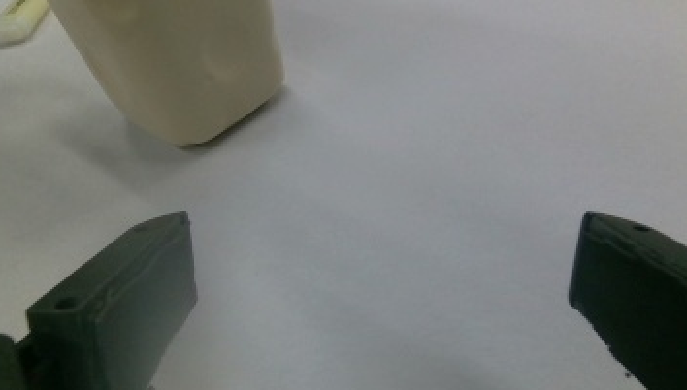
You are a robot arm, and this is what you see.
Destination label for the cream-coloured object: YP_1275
What distance is the spot near (18, 16) from the camera at?
Answer:
32.9 centimeters.
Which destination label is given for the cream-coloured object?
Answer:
YP_1275
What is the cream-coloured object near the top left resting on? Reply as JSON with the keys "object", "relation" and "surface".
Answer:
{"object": "cream-coloured object", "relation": "on", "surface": "plain pale surface"}
How far would I have to move to get from the spot at (356, 132) to the spot at (140, 74) in a straight line?
Answer:
10.1 centimeters.
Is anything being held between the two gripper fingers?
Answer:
No, nothing.
Taking depth into account, what's the distance between the spot near (173, 47) and the spot near (18, 16)?
Answer:
25.2 centimeters.
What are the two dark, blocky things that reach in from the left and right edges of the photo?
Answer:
Gripper fingers
Estimate depth: the spot near (173, 47).
Answer:
17.5 centimeters.
